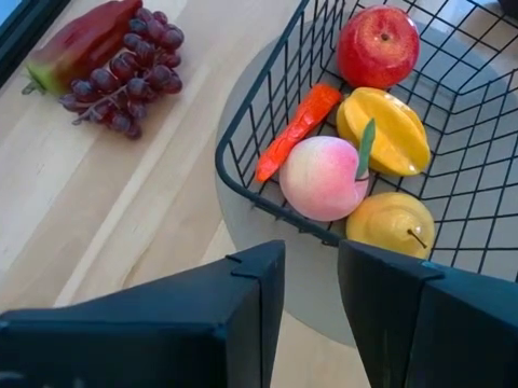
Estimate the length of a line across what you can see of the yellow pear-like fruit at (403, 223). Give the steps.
True span ≈ 7.3 cm
Opposite edges: (354, 210), (435, 232)
Span in the image = sqrt((435 - 354)^2 + (232 - 210)^2) = 84 px
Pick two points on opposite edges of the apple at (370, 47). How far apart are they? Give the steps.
True span ≈ 7.9 cm
Opposite edges: (337, 47), (419, 47)
Span in the image = 419 - 337 = 82 px
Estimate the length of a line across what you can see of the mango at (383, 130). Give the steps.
True span ≈ 10.4 cm
Opposite edges: (349, 95), (423, 171)
Span in the image = sqrt((423 - 349)^2 + (171 - 95)^2) = 106 px
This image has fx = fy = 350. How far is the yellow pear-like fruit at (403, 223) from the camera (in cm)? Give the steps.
Depth = focal length * true span / span in the image = 350 * 7.3 / 84 = 30.4 cm
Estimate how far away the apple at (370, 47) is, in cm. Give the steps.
Depth = focal length * true span / span in the image = 350 * 7.9 / 82 = 33.7 cm
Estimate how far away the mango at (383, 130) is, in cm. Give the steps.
Depth = focal length * true span / span in the image = 350 * 10.4 / 106 = 34.3 cm
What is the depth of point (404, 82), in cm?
40.4
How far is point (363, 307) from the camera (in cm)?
8.7
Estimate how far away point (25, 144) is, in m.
0.320
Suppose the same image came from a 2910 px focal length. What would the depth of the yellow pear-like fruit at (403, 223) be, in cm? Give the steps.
Depth = focal length * true span / span in the image = 2910 * 7.3 / 84 = 252.9 cm
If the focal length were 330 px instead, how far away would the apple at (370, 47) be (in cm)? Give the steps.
Depth = focal length * true span / span in the image = 330 * 7.9 / 82 = 31.8 cm
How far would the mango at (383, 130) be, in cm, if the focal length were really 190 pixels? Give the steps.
Depth = focal length * true span / span in the image = 190 * 10.4 / 106 = 18.6 cm
